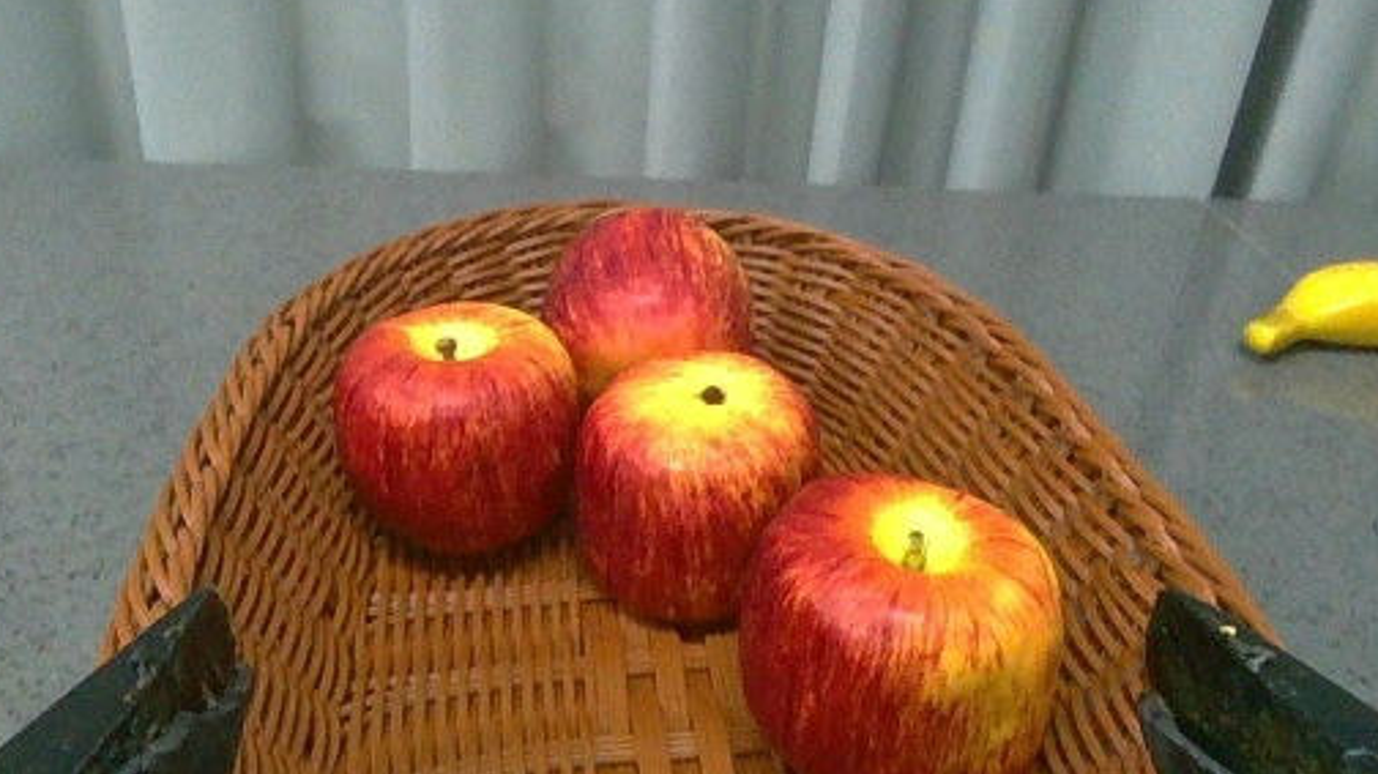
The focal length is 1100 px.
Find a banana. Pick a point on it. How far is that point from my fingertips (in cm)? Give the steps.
Where the fingertips would meet: at (669, 607), depth: about 10.2 cm
Banana: at (1354, 304), depth: about 46.1 cm
Ahead = object depth - fingertip depth = 46.1 - 10.2 = 35.9 cm
Right of the fingertips: about 32.4 cm
Down from the fingertips: about -5.2 cm
Distance = sqrt(ahead^2 + right^2 + down^2) = sqrt(35.9^2 + 32.4^2 + (-5.2)^2) = 48.6 cm
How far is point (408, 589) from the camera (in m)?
0.308
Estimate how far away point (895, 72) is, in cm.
63.9
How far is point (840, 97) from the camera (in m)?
0.630
